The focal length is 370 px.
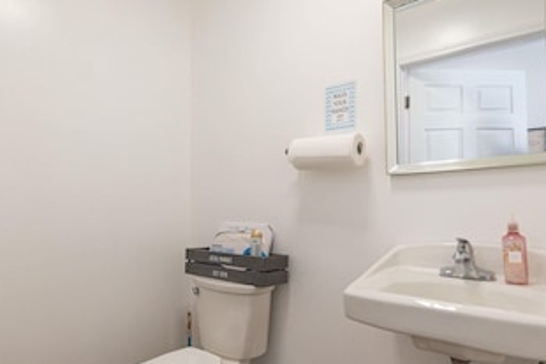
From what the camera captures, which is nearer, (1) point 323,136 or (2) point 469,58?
(2) point 469,58

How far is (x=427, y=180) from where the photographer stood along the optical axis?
4.20 ft

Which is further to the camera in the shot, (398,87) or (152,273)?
(152,273)

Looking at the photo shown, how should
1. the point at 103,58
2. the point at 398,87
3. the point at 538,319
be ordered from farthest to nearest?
the point at 103,58, the point at 398,87, the point at 538,319

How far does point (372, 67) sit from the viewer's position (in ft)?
4.66

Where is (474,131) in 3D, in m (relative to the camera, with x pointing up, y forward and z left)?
(0.16, 1.21, -0.64)

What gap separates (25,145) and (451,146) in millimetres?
1548

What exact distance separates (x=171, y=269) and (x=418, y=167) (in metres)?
1.29

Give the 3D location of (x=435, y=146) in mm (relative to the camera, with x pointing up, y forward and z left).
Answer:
(113, 1271, -542)

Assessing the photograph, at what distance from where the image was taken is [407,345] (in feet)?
4.15

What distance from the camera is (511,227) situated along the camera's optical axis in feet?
3.56

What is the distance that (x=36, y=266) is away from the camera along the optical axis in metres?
1.37

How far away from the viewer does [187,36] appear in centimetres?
204

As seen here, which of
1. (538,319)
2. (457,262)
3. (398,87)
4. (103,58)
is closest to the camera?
(538,319)

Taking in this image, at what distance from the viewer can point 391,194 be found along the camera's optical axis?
1.35 meters

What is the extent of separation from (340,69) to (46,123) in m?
1.20

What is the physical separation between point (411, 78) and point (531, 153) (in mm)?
450

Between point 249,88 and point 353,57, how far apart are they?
1.73 ft

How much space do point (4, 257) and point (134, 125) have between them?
0.79 m

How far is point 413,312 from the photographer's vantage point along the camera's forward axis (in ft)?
2.97

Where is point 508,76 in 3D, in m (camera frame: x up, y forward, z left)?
(0.32, 1.17, -0.71)

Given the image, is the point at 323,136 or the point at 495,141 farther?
the point at 323,136

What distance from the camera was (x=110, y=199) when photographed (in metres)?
1.63
